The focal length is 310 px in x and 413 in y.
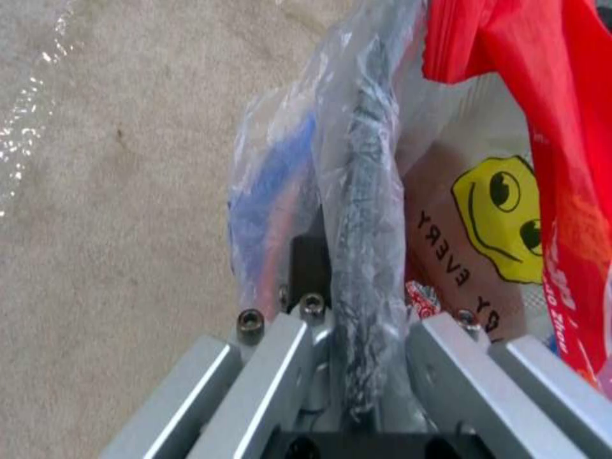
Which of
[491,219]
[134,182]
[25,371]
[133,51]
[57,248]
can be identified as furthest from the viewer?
[133,51]

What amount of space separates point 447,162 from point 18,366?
1.508 feet

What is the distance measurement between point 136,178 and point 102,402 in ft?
0.736

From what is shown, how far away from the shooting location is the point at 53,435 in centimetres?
33.7

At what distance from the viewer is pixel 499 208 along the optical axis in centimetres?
20.3

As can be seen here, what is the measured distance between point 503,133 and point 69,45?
57.3 cm

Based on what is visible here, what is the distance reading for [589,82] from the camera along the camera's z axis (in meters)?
0.078

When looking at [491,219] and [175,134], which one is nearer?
[491,219]

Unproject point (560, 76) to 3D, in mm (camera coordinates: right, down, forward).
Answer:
(60, -26, 74)

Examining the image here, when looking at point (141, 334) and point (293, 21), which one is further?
point (293, 21)

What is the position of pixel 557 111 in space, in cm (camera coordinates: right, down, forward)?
(6.1, -2.1, 7.5)

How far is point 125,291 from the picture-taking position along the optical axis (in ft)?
1.320

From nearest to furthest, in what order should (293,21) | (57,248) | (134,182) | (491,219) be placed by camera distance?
(491,219) < (57,248) < (134,182) < (293,21)

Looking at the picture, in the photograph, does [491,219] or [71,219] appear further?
[71,219]

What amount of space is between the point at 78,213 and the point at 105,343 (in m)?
0.136

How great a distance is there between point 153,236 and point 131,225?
0.031m

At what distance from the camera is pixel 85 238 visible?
15.88 inches

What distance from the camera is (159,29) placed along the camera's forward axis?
53.2 centimetres

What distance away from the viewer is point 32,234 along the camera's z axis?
385 mm

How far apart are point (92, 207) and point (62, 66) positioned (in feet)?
0.572

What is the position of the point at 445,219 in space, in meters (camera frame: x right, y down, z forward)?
(0.101, -0.003, 0.226)

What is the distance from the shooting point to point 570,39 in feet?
0.246

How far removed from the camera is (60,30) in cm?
46.8
